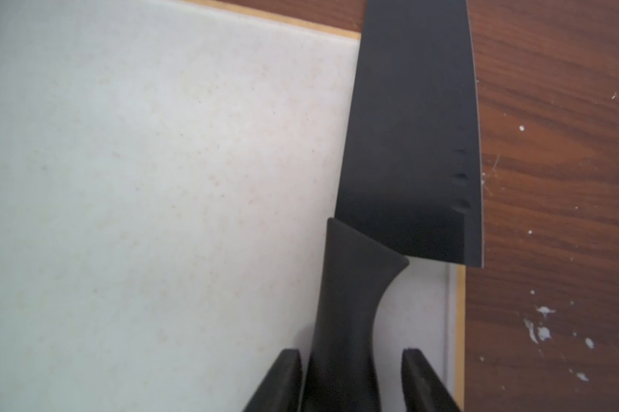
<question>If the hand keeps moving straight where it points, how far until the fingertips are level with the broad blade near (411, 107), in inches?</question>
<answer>2.9 inches ahead.</answer>
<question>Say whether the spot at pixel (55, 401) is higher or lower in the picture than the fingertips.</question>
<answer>In the picture, the spot at pixel (55, 401) appears lower than the fingertips.</answer>
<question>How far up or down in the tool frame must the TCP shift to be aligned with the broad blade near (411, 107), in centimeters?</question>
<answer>It's 7.7 centimeters up in the gripper's frame.</answer>
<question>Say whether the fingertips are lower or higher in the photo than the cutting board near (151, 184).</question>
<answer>In the photo, the fingertips appear lower than the cutting board near (151, 184).</answer>
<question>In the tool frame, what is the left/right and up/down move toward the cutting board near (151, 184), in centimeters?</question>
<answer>Move 8.5 centimeters left and 5.0 centimeters up.</answer>
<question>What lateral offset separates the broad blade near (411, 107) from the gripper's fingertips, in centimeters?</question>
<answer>It comes to 3.5 centimeters right.</answer>
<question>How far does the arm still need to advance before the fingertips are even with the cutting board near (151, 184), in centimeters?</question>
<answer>Around 4.1 centimeters forward.</answer>
